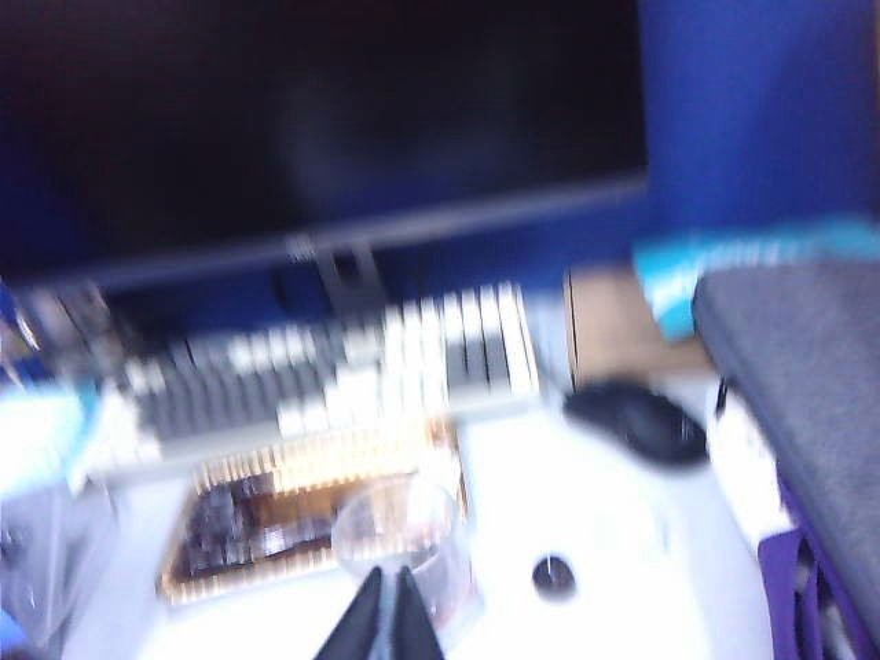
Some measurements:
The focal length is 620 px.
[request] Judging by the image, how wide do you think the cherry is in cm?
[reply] Approximately 2.9 centimetres
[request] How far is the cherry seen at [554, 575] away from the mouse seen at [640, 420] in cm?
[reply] Approximately 14.0 centimetres
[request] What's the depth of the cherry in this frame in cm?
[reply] Approximately 42.7 centimetres
